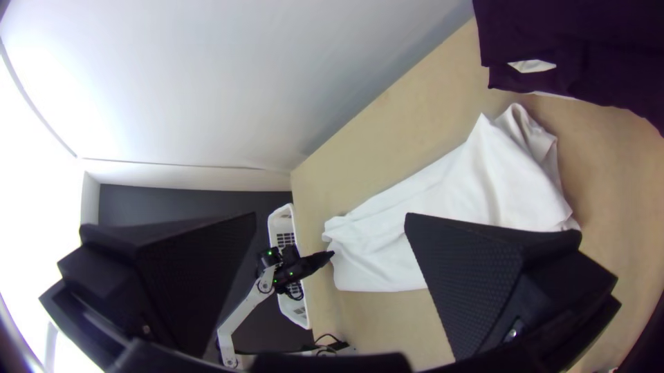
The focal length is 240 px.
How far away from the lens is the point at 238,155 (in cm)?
108.6

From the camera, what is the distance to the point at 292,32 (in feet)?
1.55

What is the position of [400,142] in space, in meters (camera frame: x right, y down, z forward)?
(0.141, -0.032, 0.478)

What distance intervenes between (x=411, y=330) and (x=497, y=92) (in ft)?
1.60

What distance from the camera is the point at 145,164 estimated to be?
3.305 feet

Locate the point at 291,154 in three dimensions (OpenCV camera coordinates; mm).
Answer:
(-205, -20, 1179)

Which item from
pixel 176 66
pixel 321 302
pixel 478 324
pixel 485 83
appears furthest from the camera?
pixel 321 302

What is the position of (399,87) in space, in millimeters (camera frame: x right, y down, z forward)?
(144, -153, 484)

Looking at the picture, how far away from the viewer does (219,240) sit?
73mm

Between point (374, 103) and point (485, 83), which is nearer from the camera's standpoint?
point (485, 83)

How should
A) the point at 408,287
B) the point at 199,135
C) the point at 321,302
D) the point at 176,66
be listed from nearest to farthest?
1. the point at 408,287
2. the point at 176,66
3. the point at 321,302
4. the point at 199,135

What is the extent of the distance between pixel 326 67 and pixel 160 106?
1.783 ft

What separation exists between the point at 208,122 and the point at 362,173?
0.57 meters

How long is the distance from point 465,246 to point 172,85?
0.72 meters

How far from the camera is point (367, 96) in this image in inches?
30.03

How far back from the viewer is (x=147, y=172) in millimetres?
1107

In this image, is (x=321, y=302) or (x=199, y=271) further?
(x=321, y=302)

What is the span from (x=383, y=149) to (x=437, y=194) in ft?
0.56

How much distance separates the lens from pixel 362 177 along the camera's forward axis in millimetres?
580

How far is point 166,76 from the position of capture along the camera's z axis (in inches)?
19.54

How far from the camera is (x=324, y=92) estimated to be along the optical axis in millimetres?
721

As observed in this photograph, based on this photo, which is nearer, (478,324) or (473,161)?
(478,324)

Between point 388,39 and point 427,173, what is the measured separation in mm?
342
